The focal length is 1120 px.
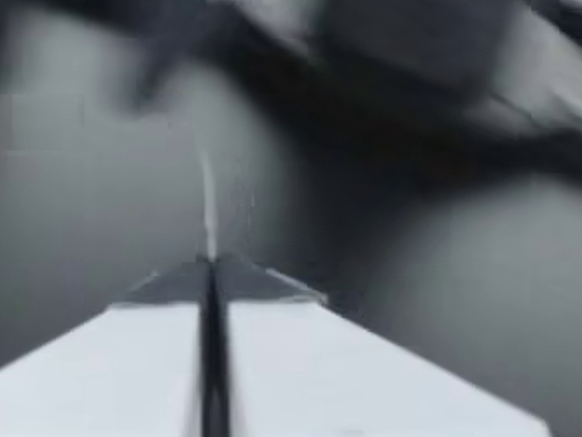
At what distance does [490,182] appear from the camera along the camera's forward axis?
0.592 m

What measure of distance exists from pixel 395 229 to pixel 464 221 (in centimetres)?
4.1

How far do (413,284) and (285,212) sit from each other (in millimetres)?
68

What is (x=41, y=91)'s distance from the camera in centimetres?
54.6

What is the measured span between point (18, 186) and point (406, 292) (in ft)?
0.587

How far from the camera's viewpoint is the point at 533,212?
581 millimetres

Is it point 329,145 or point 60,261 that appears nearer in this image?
point 60,261

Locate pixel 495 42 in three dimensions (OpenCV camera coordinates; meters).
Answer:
(0.109, -0.094, 0.605)

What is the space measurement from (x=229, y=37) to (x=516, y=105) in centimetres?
16.3

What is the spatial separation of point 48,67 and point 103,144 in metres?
0.066

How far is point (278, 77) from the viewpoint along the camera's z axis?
0.614 m

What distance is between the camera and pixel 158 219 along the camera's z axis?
49.7 cm

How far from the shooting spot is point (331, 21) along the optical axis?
2.052 ft

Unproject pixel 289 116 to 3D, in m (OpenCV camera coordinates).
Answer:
(-0.001, -0.054, 0.587)

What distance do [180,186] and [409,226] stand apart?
0.113m

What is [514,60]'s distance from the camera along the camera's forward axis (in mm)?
634

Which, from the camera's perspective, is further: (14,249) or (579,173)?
(579,173)

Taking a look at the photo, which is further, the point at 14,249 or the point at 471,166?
the point at 471,166

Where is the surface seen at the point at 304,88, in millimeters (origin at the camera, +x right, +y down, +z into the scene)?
(8, -71, 612)

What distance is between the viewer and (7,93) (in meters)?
0.537

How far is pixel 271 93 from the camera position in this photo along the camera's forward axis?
1.969ft
